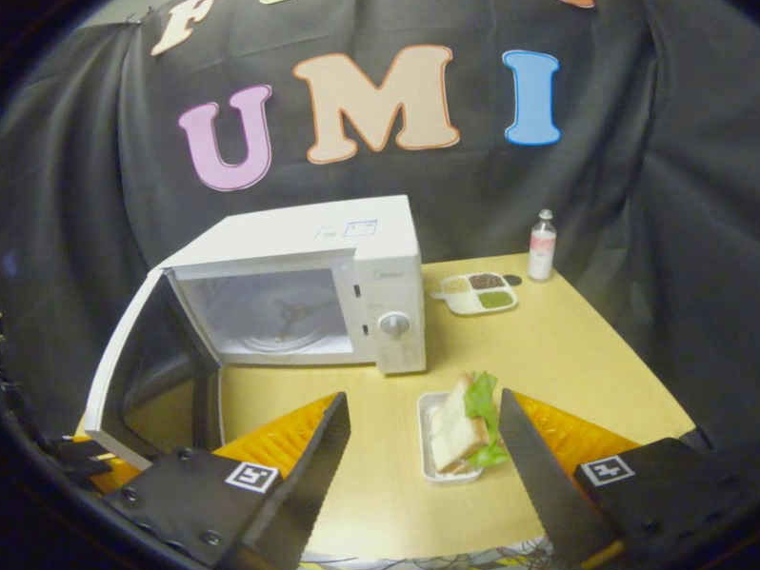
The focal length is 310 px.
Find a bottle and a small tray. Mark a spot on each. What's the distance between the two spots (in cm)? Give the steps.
Bottle: pixel (541, 246), depth ≈ 66.0 cm
Small tray: pixel (478, 294), depth ≈ 66.4 cm
Difference in the image plane ≈ 19.2 cm
Depth difference = 66.4 - 66.0 = 0.4 cm
Total distance = sqrt(difference in the image plane^2 + depth difference^2) = sqrt(19.2^2 + 0.4^2) = 19.2 cm
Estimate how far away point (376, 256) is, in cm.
36.7
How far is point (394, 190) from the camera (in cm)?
70.8
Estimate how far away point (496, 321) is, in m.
0.589
